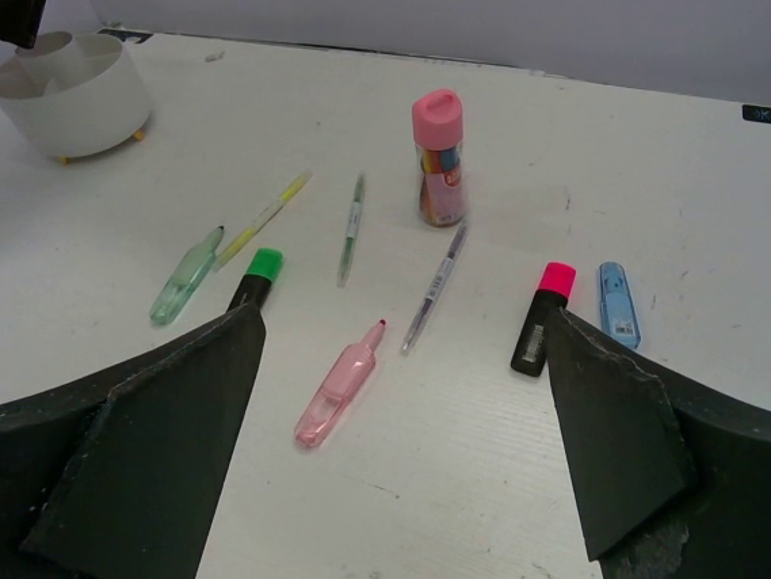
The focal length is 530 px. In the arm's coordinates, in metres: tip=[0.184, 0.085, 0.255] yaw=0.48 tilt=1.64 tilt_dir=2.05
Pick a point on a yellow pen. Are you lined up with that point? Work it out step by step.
Yellow pen: pixel (236, 246)
Going straight down, the gripper lands at: (448, 557)
Error right in the image ≈ -0.200 m
Error up in the image ≈ 0.271 m
Image right, in the arm's axes = (cos(yaw), sin(yaw)) = (cos(0.48), sin(0.48)) = (0.887, 0.462)
Image up, in the arm's axes = (-sin(yaw), cos(yaw)) = (-0.462, 0.887)
Move = error right × image right + error up × image up = -0.200 × (0.887, 0.462) + 0.271 × (-0.462, 0.887) = (-0.303, 0.148) m
Target = tip + move = (0.184, 0.085) + (-0.303, 0.148) = (-0.119, 0.233) m
Distance to move = √((-0.303)² + 0.148²) = 0.337 m
Lined up (within 0.02 m)? 0.337 ≥ 0.02, so no
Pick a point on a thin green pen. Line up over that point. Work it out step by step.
Thin green pen: pixel (357, 209)
Going straight down, the gripper lands at: (448, 557)
Error right in the image ≈ -0.085 m
Error up in the image ≈ 0.315 m
Image right, in the arm's axes = (cos(yaw), sin(yaw)) = (cos(0.48), sin(0.48)) = (0.887, 0.462)
Image up, in the arm's axes = (-sin(yaw), cos(yaw)) = (-0.462, 0.887)
Move = error right × image right + error up × image up = -0.085 × (0.887, 0.462) + 0.315 × (-0.462, 0.887) = (-0.221, 0.240) m
Target = tip + move = (0.184, 0.085) + (-0.221, 0.240) = (-0.037, 0.325) m
Distance to move = √((-0.221)² + 0.240²) = 0.326 m
Lined up before moving (within 0.02 m)? 0.326 ≥ 0.02, so no
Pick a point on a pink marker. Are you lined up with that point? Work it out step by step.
Pink marker: pixel (357, 361)
Going straight down, the gripper lands at: (448, 557)
Error right in the image ≈ -0.068 m
Error up in the image ≈ 0.134 m
Image right, in the arm's axes = (cos(yaw), sin(yaw)) = (cos(0.48), sin(0.48)) = (0.887, 0.462)
Image up, in the arm's axes = (-sin(yaw), cos(yaw)) = (-0.462, 0.887)
Move = error right × image right + error up × image up = -0.068 × (0.887, 0.462) + 0.134 × (-0.462, 0.887) = (-0.122, 0.087) m
Target = tip + move = (0.184, 0.085) + (-0.122, 0.087) = (0.062, 0.172) m
Distance to move = √((-0.122)² + 0.087²) = 0.150 m
Lined up (within 0.02 m)? 0.150 ≥ 0.02, so no
